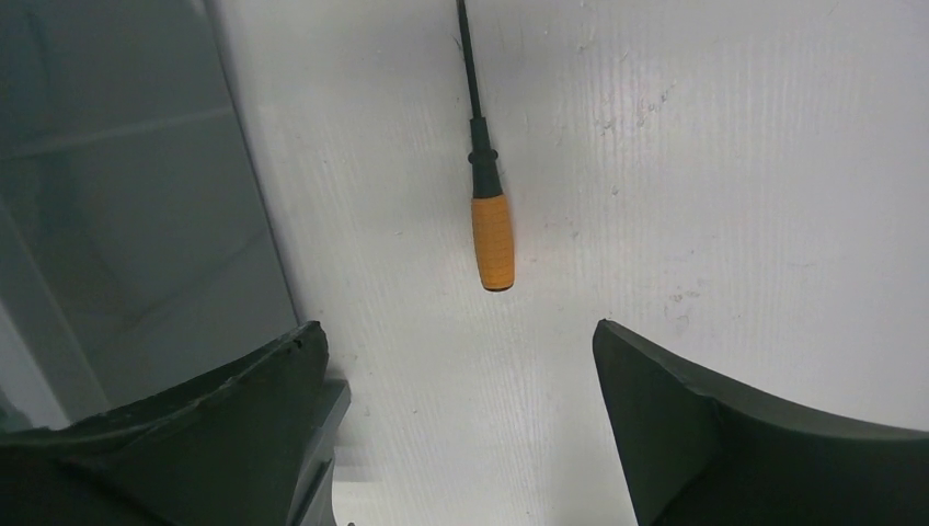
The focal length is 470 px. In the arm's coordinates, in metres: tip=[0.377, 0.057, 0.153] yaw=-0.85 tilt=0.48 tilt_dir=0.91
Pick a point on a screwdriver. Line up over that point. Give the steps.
Screwdriver: at (492, 224)
Spot straight below the gripper: (485, 214)
Error right in the picture ≈ 0.003 m
Error up in the picture ≈ -0.005 m
Picture right, in the arm's axes = (cos(yaw), sin(yaw)) = (cos(-0.85), sin(-0.85)) = (0.660, -0.751)
Picture up, in the arm's axes = (-sin(yaw), cos(yaw)) = (0.751, 0.660)
Move = error right × picture right + error up × picture up = 0.003 × (0.660, -0.751) + (-0.005) × (0.751, 0.660) = (-0.002, -0.006) m
Goal = tip + move = (0.377, 0.057) + (-0.002, -0.006) = (0.375, 0.051) m
Length of the move = √((-0.002)² + (-0.006)²) = 0.006 m
Lined up before the move (within 0.02 m)? 0.006 < 0.02, so yes
